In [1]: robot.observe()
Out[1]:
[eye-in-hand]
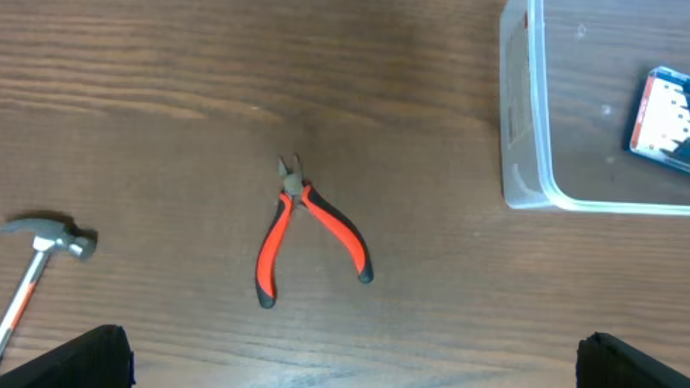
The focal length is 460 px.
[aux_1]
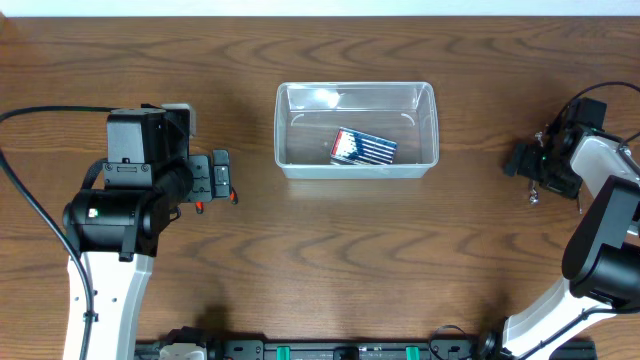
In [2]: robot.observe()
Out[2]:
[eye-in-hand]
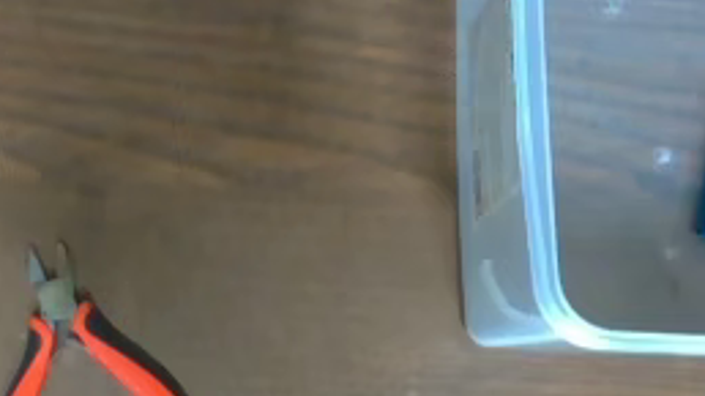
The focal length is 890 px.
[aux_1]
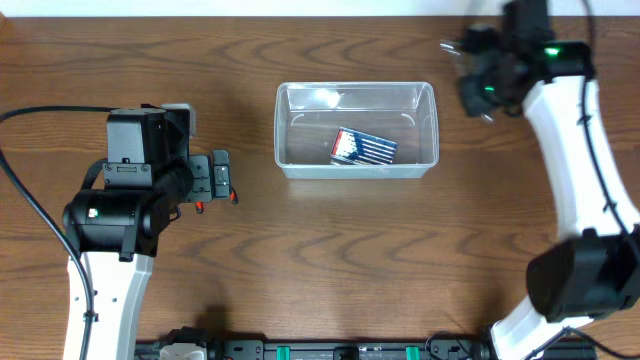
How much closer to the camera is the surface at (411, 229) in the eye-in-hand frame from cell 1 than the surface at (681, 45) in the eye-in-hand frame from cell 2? 75 millimetres.
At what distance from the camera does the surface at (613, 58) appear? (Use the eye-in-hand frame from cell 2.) About 408 millimetres.
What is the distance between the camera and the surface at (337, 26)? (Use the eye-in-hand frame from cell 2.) About 386 millimetres.
